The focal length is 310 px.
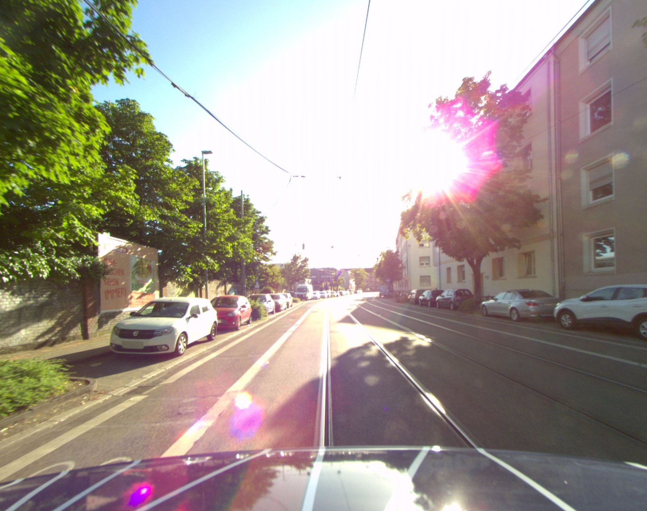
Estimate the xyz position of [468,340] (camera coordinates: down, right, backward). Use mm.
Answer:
(2714, 4629, -9564)

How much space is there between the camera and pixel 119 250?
1156 cm

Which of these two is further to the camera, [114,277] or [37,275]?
[114,277]

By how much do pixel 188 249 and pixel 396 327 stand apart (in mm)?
10670

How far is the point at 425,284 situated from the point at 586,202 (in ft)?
122

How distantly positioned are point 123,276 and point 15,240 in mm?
3742

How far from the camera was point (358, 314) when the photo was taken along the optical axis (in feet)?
68.3

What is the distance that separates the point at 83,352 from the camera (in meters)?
8.28

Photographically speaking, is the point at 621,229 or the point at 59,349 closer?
the point at 59,349

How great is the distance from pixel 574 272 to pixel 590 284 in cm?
116

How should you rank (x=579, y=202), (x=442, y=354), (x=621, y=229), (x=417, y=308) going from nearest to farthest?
(x=442, y=354) → (x=621, y=229) → (x=579, y=202) → (x=417, y=308)

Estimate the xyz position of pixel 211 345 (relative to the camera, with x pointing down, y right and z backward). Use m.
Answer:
(3.08, -3.80, -10.14)

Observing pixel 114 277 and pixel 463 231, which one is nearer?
pixel 114 277

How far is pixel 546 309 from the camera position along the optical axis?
12.8 m

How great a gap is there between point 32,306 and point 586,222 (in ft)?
69.9

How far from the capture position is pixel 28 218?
8.02m

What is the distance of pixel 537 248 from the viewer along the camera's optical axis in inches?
705

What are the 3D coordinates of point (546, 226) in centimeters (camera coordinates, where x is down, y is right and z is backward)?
(-149, 1223, -1726)

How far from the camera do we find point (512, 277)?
20130 millimetres

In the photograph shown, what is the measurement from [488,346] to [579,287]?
394 inches

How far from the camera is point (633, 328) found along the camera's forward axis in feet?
28.1

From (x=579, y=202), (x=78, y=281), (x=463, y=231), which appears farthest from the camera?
(x=463, y=231)

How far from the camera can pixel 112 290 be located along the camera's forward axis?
10.9m
